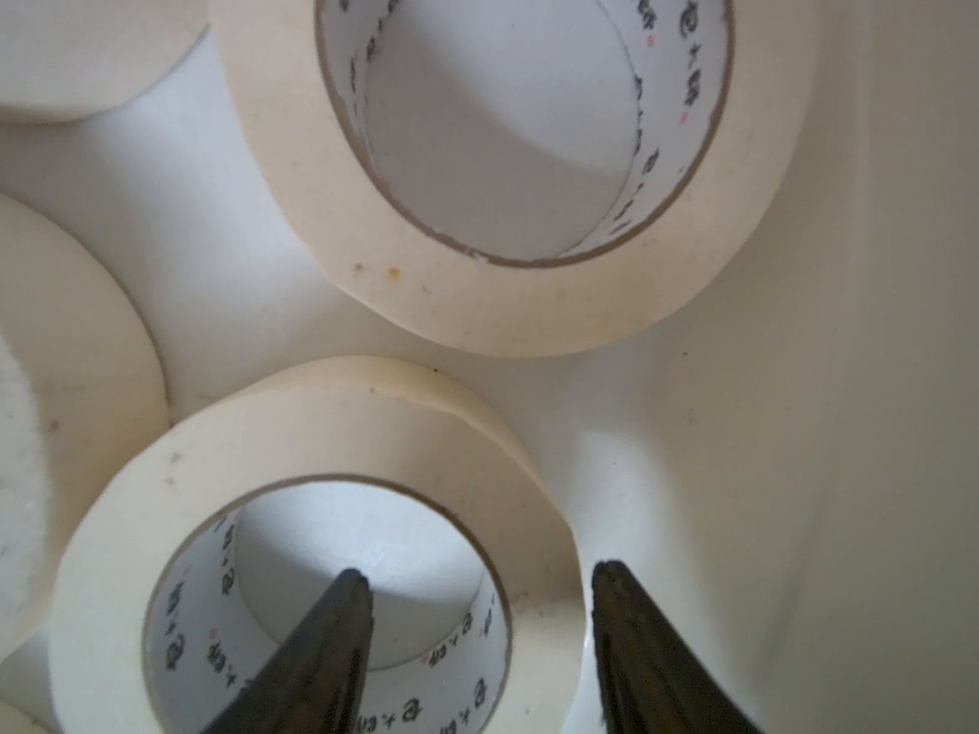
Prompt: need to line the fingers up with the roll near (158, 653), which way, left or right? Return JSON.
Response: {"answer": "left"}

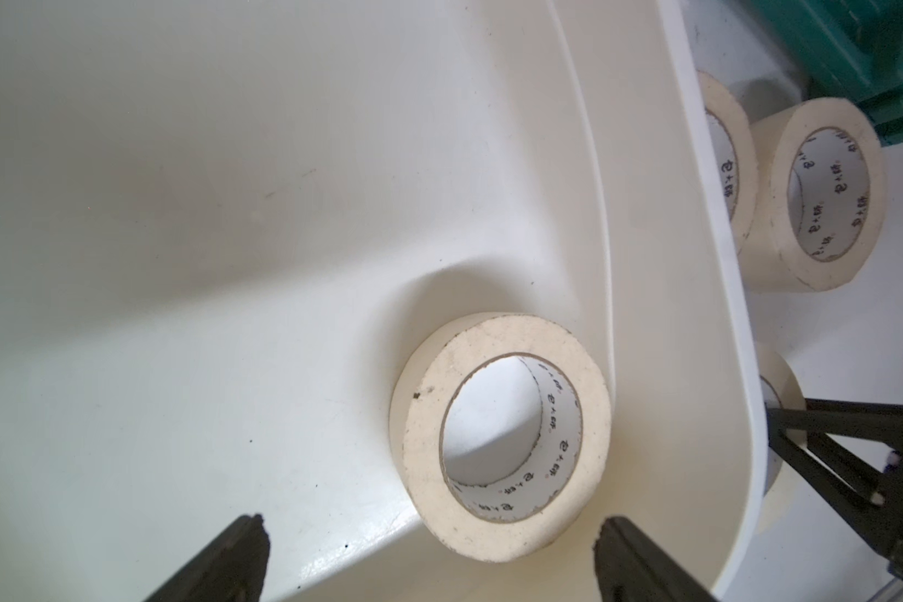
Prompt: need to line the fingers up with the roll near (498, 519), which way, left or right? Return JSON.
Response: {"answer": "right"}

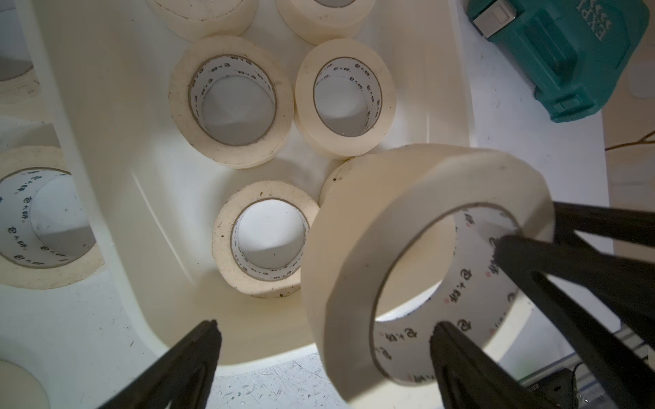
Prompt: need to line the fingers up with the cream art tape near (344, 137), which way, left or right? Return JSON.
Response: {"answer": "right"}

